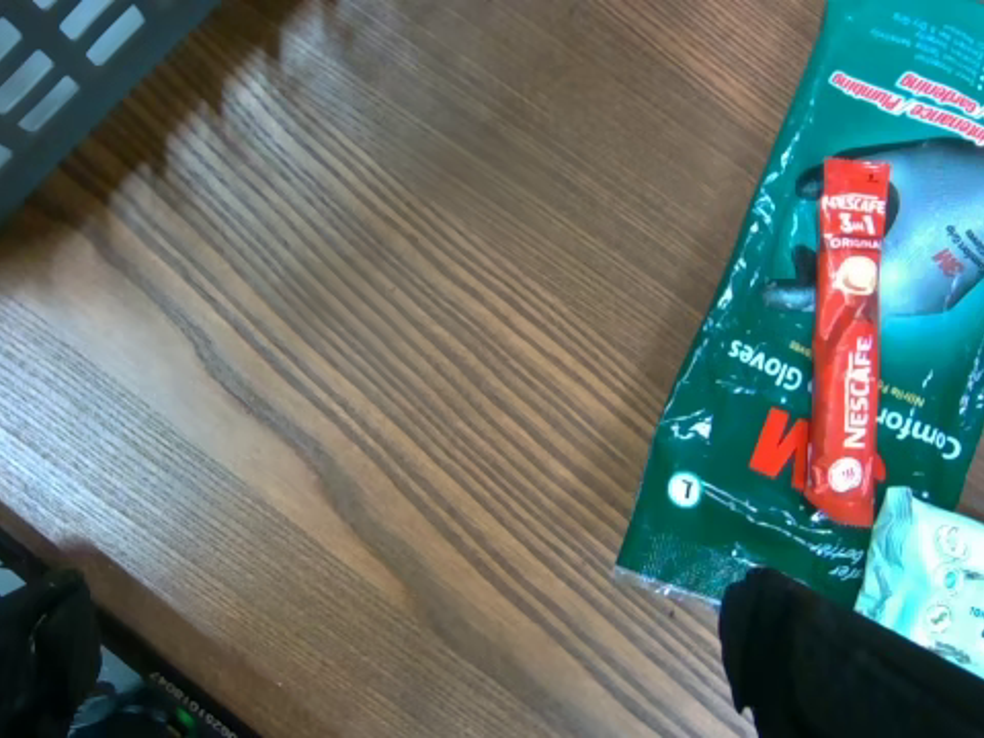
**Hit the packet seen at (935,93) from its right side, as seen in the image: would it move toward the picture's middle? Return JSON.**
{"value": "yes"}

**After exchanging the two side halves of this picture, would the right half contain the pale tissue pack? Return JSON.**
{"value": "no"}

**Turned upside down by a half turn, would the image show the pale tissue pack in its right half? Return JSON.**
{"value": "no"}

